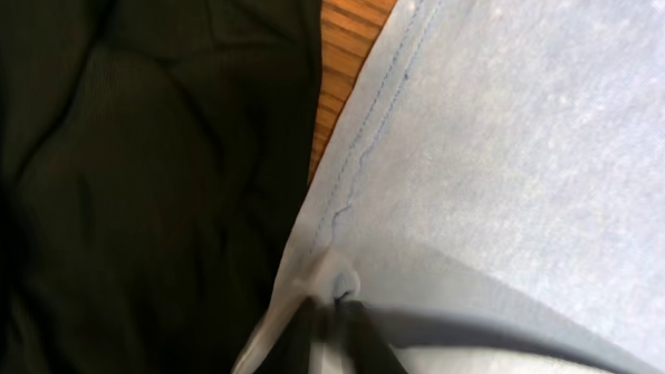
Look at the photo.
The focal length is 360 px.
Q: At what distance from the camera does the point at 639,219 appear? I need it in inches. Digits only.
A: 5
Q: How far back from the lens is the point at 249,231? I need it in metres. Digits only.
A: 0.13
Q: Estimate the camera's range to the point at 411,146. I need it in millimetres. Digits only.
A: 133
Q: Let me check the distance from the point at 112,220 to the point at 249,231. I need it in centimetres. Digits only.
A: 5
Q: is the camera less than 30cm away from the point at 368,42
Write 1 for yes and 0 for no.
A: 1
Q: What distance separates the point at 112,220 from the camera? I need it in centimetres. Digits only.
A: 13
